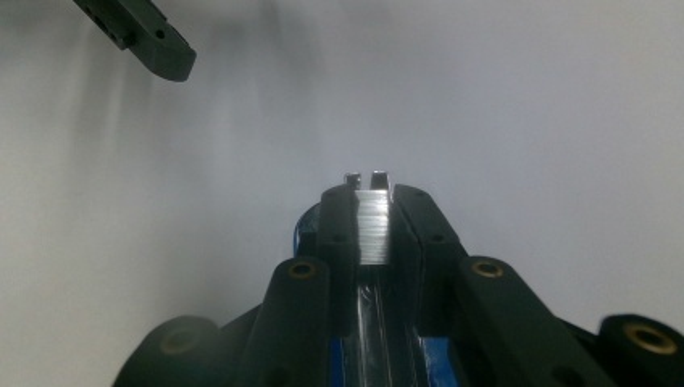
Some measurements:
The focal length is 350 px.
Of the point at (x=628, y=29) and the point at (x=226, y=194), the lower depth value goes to the point at (x=226, y=194).
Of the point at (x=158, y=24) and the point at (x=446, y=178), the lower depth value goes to the point at (x=158, y=24).
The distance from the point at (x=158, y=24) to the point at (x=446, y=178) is 127 mm.
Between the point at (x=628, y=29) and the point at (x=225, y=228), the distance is 250 mm.
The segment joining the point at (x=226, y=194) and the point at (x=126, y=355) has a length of 73 mm.
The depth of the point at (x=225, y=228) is 152 mm.
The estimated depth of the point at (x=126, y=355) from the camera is 128 mm.
